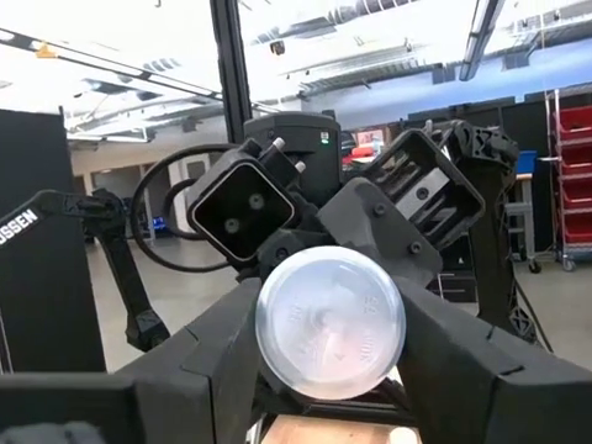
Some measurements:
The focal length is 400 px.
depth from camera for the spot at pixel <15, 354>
~182.1 centimetres
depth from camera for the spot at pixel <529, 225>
~377.8 centimetres
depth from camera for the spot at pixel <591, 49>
~401.6 centimetres
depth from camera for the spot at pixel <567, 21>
~401.1 centimetres
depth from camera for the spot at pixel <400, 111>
~493.0 centimetres
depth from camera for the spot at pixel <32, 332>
~189.9 centimetres
